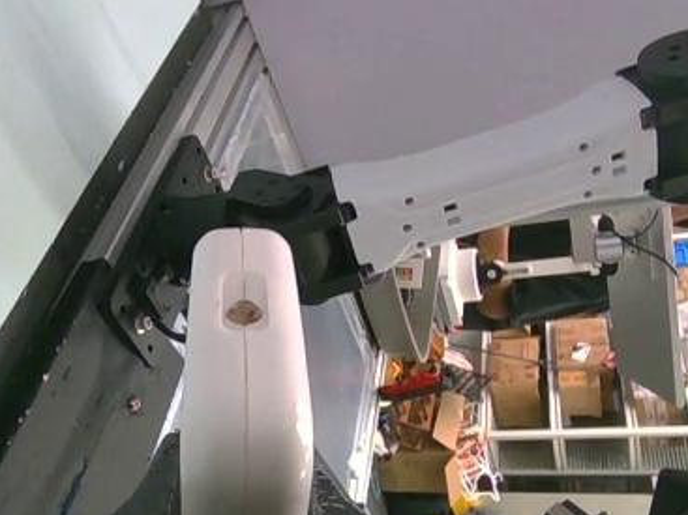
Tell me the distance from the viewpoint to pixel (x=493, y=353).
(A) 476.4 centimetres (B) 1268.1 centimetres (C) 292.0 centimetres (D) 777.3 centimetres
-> (C) 292.0 centimetres
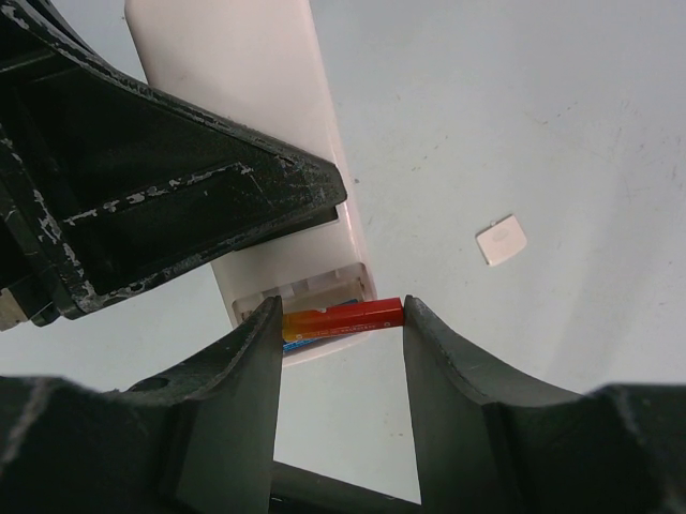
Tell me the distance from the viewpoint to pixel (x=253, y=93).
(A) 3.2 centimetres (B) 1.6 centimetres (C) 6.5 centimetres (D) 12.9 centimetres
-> (D) 12.9 centimetres
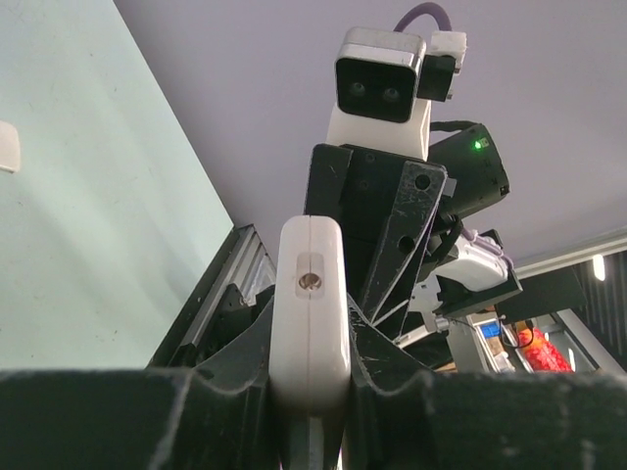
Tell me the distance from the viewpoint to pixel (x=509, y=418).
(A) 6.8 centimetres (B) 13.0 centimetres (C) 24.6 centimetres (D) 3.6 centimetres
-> (D) 3.6 centimetres
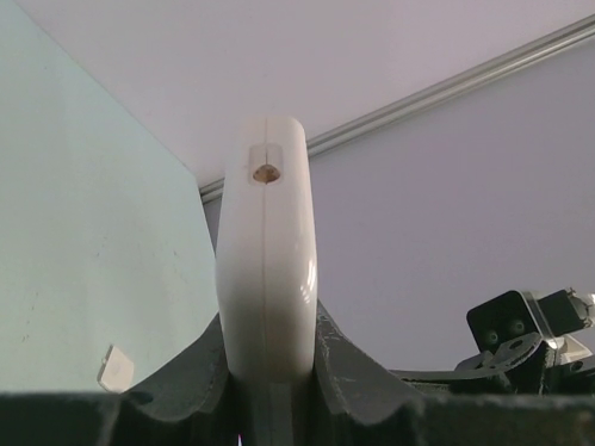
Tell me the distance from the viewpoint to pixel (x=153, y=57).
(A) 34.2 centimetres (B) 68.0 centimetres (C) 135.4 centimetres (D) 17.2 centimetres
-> (B) 68.0 centimetres
